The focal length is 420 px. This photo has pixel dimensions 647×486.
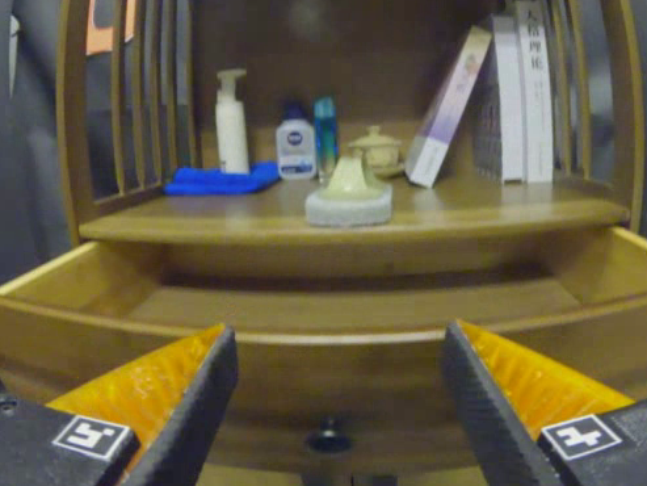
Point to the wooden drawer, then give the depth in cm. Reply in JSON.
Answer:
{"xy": [351, 340], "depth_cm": 20.3}

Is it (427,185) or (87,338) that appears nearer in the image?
(87,338)

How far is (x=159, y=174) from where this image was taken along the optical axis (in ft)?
1.829

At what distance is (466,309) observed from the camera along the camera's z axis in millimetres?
404

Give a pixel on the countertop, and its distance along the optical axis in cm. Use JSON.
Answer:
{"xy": [490, 213], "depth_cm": 37.9}

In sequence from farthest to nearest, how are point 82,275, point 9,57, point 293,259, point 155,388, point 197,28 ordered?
point 9,57 → point 197,28 → point 293,259 → point 82,275 → point 155,388

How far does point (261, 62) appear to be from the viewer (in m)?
0.626

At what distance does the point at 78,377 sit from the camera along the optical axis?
0.752ft

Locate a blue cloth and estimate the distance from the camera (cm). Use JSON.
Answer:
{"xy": [219, 180], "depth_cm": 56.0}

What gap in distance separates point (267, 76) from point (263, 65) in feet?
0.079

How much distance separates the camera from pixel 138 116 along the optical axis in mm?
480

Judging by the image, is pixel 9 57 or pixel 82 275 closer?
pixel 82 275

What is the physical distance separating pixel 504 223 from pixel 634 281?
0.134 meters

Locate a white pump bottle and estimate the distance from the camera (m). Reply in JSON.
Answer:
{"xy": [232, 125], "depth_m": 0.597}

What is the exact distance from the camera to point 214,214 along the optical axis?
1.453 ft

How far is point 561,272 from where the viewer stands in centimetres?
43.6

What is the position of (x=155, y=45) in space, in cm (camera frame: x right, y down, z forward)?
(-23.8, -29.8, 48.7)

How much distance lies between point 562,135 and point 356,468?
458 mm

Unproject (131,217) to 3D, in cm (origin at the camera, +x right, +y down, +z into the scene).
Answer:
(-21.1, -2.4, 43.3)

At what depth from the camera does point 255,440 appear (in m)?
0.234

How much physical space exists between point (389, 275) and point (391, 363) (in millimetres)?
319

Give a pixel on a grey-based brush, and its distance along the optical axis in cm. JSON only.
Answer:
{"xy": [351, 195], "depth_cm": 35.6}
